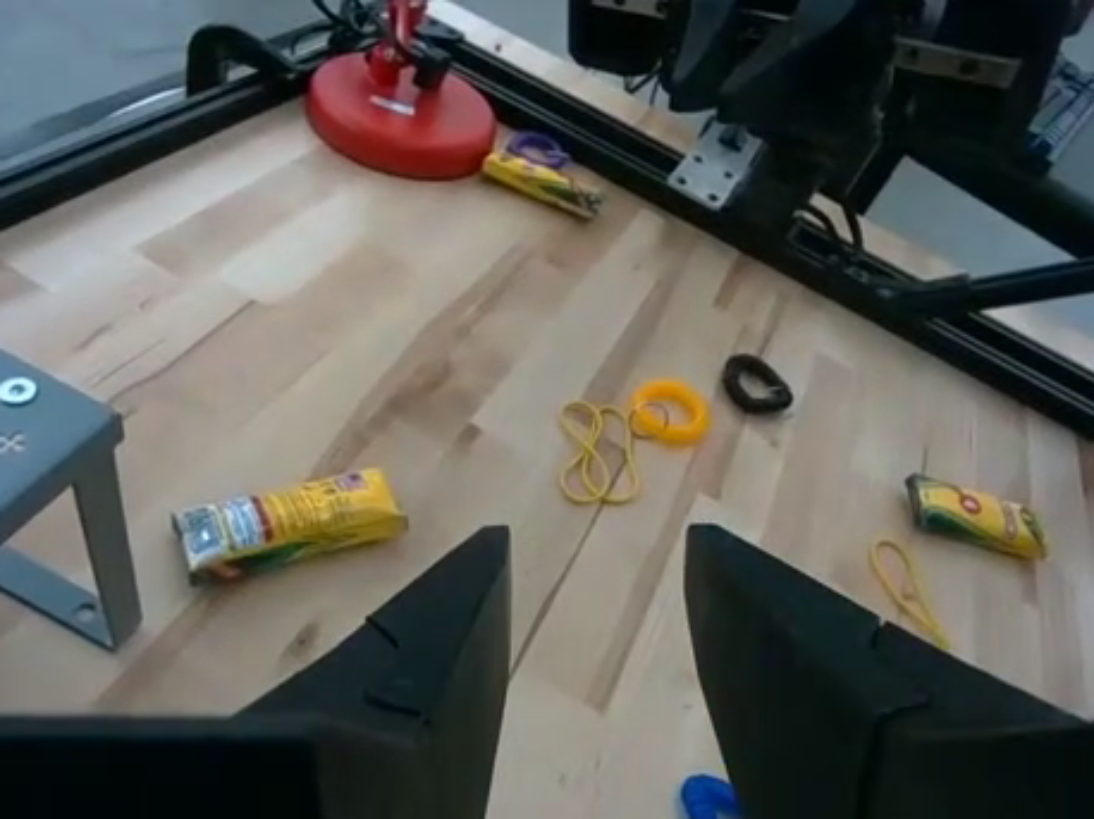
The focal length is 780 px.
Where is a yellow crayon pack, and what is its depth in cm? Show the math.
Position in the image: (259, 531)
Opposite edges: (186, 549), (395, 502)
Size in the image = √((395 − 186)² + (549 − 502)²) = 214 px
Physical size ≈ 9.0 cm
Distance from the camera = focal length × physical size / size in the image = 780 × 9.0 / 214 = 32.8 cm
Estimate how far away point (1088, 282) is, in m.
0.560
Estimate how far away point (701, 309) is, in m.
0.578
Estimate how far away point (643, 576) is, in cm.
39.9
